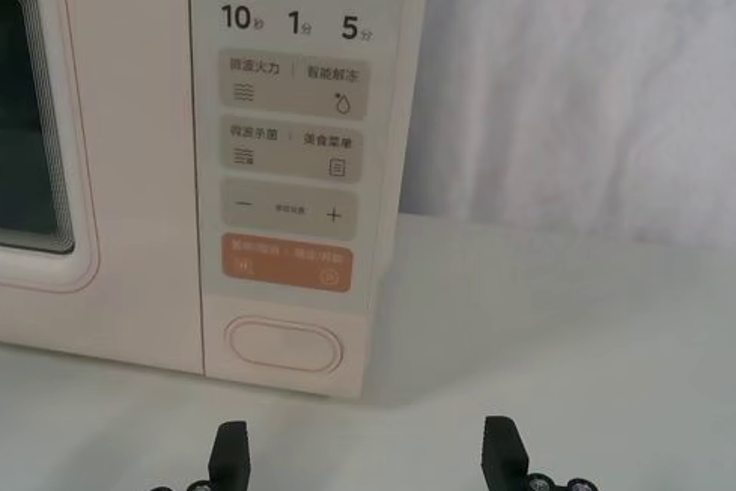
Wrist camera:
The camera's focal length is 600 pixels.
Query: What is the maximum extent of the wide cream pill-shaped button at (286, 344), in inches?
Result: 2.2 inches.
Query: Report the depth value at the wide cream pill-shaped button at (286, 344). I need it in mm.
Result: 282 millimeters.
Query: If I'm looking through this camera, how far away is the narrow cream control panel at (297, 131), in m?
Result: 0.232 meters.
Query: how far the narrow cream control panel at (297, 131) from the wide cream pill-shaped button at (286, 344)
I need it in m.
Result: 0.105 meters.
